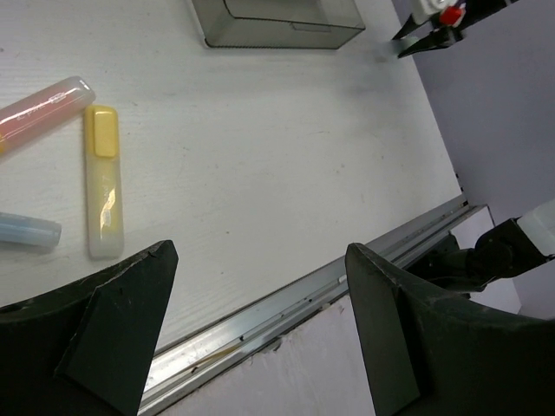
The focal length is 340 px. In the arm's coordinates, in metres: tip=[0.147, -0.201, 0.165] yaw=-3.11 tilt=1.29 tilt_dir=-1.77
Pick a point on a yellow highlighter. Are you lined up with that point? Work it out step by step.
Yellow highlighter: pixel (102, 182)
Where the gripper would land, going straight down: (141, 282)
Error right in the picture ≈ -0.043 m
Error up in the picture ≈ 0.067 m
Picture right, in the arm's axes = (cos(yaw), sin(yaw)) = (cos(-3.11), sin(-3.11)) = (-1.000, -0.032)
Picture up, in the arm's axes = (-sin(yaw), cos(yaw)) = (0.032, -1.000)
Move = error right * picture right + error up * picture up = -0.043 * (-1.000, -0.032) + 0.067 * (0.032, -1.000) = (0.045, -0.066) m
Goal = tip + move = (0.147, -0.201) + (0.045, -0.066) = (0.192, -0.267) m
Length of the move = sqrt(0.045^2 + (-0.066)^2) = 0.080 m
Lined up (within 0.02 m)? 0.080 >= 0.02, so no
